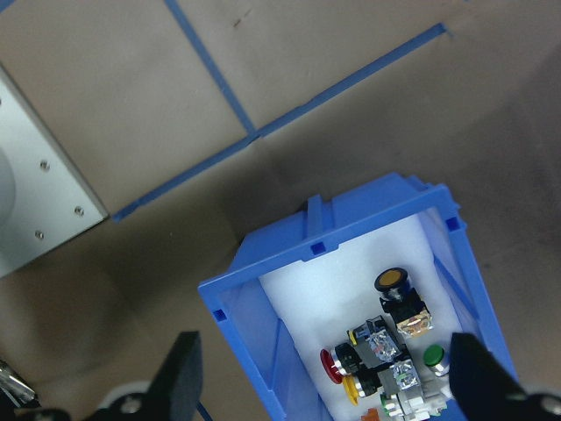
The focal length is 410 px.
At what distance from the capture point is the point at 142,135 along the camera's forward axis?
429 millimetres

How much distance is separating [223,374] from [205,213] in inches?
8.17

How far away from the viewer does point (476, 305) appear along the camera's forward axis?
0.993ft

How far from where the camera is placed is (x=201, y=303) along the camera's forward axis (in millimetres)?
479

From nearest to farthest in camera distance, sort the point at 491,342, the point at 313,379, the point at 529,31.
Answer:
the point at 491,342
the point at 529,31
the point at 313,379

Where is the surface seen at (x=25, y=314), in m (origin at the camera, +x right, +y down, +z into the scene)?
(-0.321, 0.129, 0.502)

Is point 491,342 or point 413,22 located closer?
point 491,342

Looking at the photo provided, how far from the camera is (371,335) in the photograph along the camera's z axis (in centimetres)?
40.9

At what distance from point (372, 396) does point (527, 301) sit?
20.1 cm

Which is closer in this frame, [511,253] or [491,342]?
[491,342]

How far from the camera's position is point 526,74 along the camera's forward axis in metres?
0.38

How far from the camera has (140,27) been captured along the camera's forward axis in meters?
0.40

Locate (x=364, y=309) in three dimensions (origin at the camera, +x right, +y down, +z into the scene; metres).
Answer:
(0.085, 0.105, 0.433)

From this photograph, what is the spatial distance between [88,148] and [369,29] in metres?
0.31

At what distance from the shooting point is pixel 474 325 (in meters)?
0.33

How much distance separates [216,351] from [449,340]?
0.879ft

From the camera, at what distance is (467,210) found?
0.42 meters

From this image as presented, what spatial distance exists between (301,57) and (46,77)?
0.26 m

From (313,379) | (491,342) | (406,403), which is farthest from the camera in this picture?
(313,379)

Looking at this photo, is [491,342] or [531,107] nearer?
[491,342]

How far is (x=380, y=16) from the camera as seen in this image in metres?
0.38

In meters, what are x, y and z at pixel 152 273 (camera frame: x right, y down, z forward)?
(-0.154, 0.073, 0.472)

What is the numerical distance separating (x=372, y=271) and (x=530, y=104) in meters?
0.22
